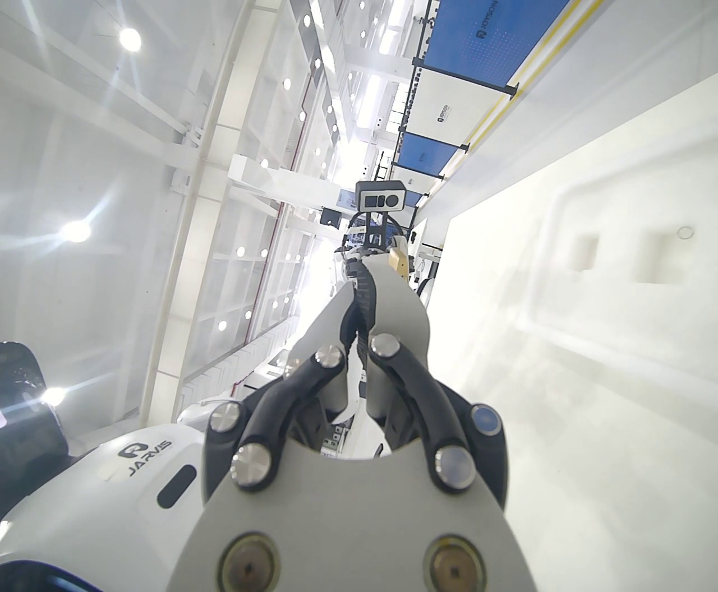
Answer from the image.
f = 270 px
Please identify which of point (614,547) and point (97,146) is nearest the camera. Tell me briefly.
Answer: Of the two, point (614,547) and point (97,146), the one nearest the camera is point (614,547).
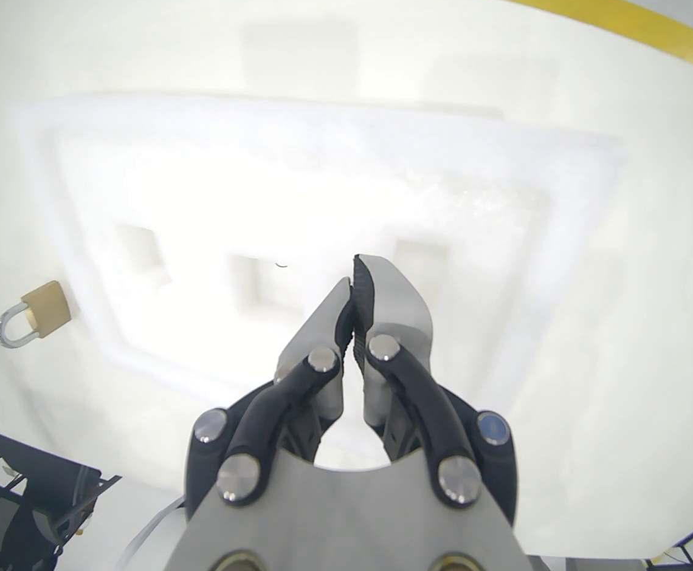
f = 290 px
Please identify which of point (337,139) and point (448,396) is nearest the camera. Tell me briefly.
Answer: Of the two, point (337,139) and point (448,396), the one nearest the camera is point (448,396).
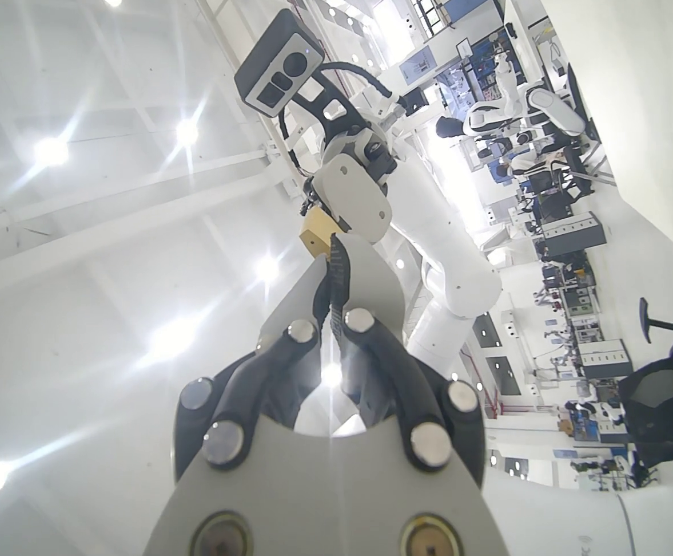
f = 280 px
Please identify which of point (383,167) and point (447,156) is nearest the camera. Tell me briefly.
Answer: Of the two, point (383,167) and point (447,156), the one nearest the camera is point (383,167).
